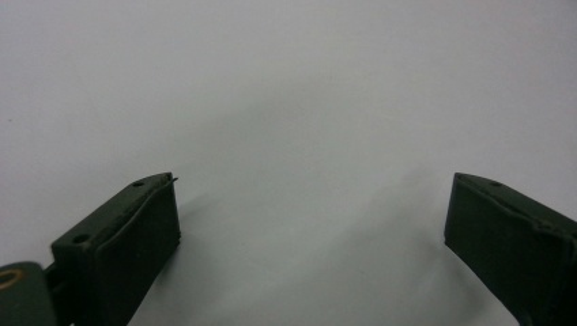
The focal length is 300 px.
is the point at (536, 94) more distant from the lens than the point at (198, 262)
Yes
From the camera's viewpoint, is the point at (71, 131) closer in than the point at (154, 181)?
No
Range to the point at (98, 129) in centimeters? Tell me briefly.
The range from the camera to the point at (98, 129) is 11.5 centimeters.
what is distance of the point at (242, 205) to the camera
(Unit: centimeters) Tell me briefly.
The distance between the lens and the point at (242, 205) is 10.5 centimeters.
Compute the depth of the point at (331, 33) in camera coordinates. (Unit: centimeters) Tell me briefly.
The z-distance from the camera to the point at (331, 33) is 15.5 centimeters.
